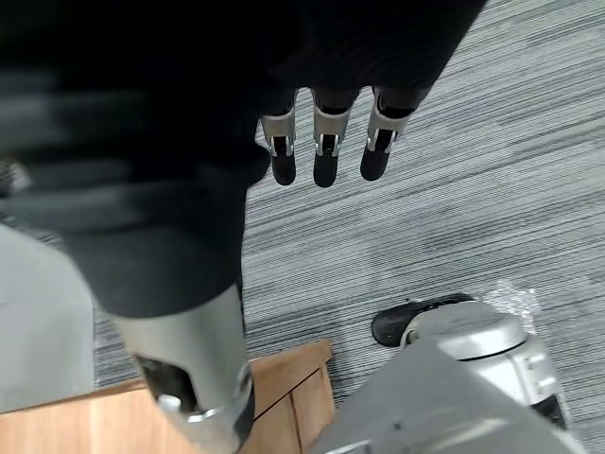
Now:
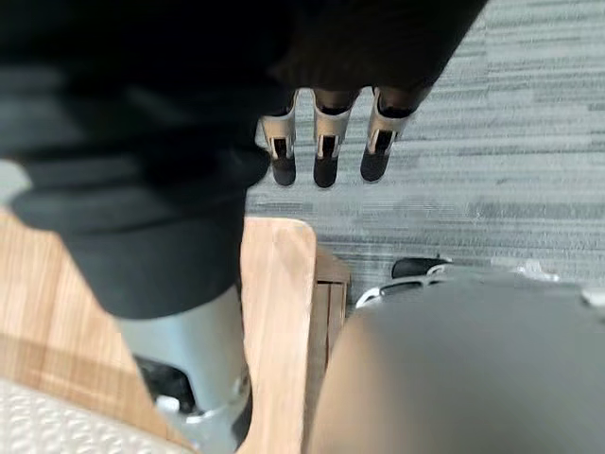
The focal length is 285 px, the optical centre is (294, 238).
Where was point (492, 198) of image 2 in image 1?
[441, 229]
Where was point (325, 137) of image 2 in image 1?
on the gripper
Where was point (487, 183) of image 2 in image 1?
[432, 217]
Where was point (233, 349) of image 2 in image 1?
on the gripper
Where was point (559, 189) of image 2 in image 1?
[500, 205]
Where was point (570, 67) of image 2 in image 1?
[468, 95]
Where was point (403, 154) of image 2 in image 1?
[345, 210]
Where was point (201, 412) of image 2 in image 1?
on the gripper
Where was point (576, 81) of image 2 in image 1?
[477, 105]
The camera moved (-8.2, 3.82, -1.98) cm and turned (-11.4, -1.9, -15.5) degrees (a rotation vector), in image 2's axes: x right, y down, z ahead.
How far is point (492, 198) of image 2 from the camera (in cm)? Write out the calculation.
Same point in image 1: (441, 229)
Lens distortion: small
Corrected for the turn = (441, 229) rotated by (11.4, 1.9, 15.5) degrees = (460, 214)
Shift in x = 460 - 492 = -32 px
Pixels from centre = 460 - 294 = 166 px
Depth = (focal length × move right - pixels from centre × move ahead) / shift = (285 × (-8.2) - 166 × (-1.98)) / (-32) = (-2337 - (-328.68)) / (-32) = -2008.32 / (-32) = 62.8 cm
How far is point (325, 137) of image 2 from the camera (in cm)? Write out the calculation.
Same point in image 1: it moves with the camera, so can't triangulate
Depth by eye ≈ 15.5 cm
